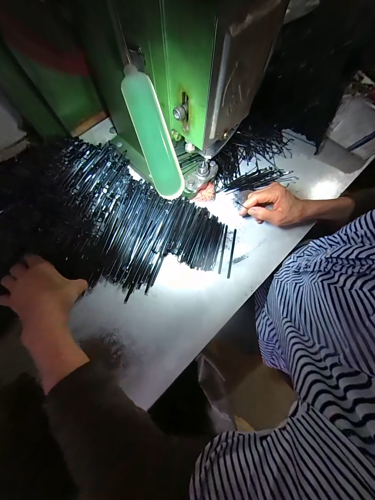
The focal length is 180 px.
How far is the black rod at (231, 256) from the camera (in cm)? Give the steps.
Edge pixels: (235, 228), (228, 278)
Real span: about 9.9 cm
Span in pixels = sqrt((235 - 228)^2 + (278 - 228)^2) = 50 px
Distance from the camera = focal length * real span / span in pixels = 180 * 9.9 / 50 = 35.6 cm
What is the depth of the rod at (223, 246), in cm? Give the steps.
Edge pixels: (226, 225), (219, 274)
Real span: about 9.8 cm
Span in pixels = sqrt((226 - 219)^2 + (274 - 225)^2) = 49 px
Distance from the camera = focal length * real span / span in pixels = 180 * 9.8 / 49 = 36.0 cm
